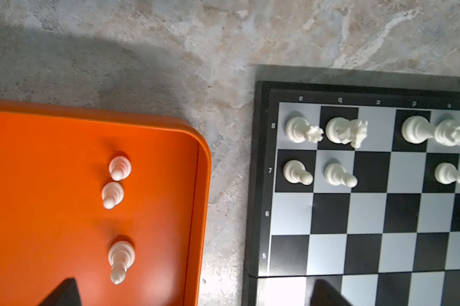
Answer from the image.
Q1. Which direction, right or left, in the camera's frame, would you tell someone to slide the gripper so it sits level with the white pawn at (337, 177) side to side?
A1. right

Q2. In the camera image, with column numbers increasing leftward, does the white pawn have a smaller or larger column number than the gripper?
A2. smaller

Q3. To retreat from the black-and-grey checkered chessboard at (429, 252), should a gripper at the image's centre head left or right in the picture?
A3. left

